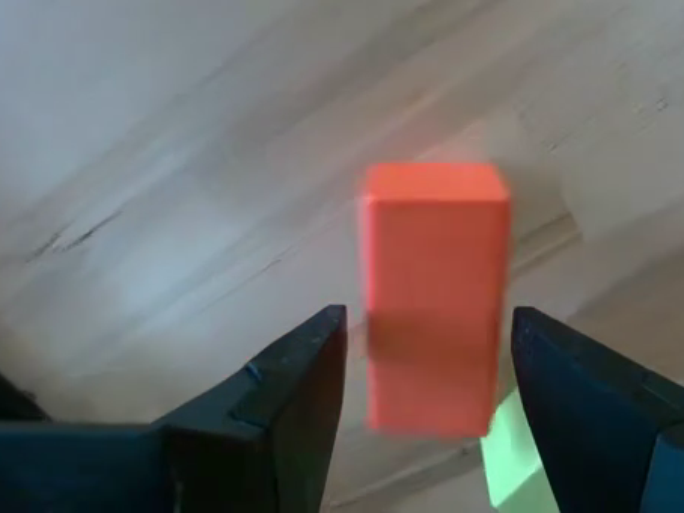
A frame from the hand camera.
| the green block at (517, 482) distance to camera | 12.5 centimeters. |
